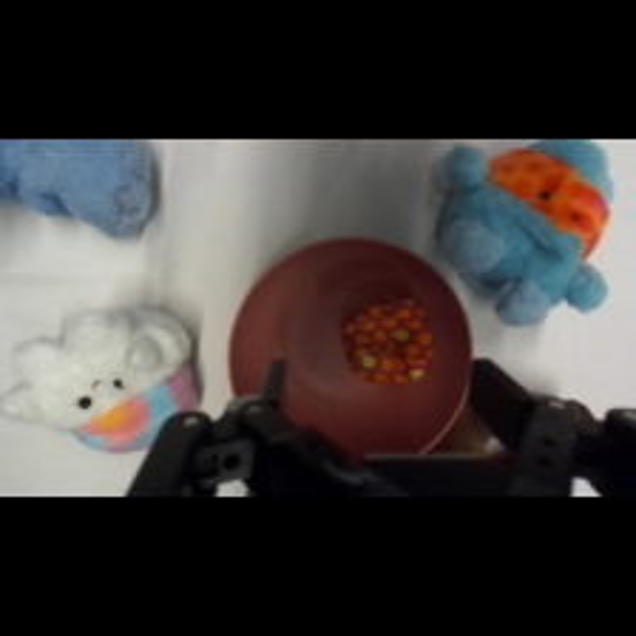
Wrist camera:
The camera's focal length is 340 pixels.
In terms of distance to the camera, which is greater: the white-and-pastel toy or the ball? ball
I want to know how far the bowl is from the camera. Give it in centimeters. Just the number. 29
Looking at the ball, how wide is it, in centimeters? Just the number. 7
